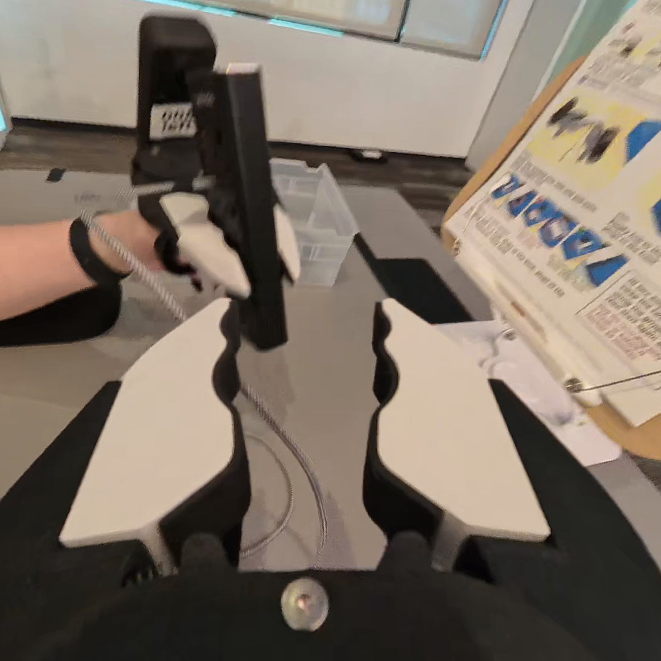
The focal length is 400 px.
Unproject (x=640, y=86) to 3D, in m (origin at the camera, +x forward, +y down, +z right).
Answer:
(0.351, -0.207, 0.262)

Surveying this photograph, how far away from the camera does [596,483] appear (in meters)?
0.072

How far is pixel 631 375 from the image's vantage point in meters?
0.316

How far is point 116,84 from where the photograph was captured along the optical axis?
7.673ft

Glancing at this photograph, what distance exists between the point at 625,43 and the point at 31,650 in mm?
529

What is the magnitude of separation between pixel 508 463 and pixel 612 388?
1.020 ft

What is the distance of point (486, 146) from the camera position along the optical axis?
3330 mm

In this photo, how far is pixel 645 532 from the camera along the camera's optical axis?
0.412 m

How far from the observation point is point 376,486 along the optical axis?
7.4cm

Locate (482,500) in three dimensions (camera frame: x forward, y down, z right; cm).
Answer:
(6.8, 2.8, 2.5)

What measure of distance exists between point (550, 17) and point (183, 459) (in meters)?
3.702

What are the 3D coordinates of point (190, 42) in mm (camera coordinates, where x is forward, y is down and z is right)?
(232, -171, -84)

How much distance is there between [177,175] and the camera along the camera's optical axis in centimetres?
27.1

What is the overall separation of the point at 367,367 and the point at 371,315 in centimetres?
10.1

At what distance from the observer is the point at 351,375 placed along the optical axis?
477mm

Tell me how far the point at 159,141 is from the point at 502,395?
11.95 inches

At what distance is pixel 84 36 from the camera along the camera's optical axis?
214.2 centimetres
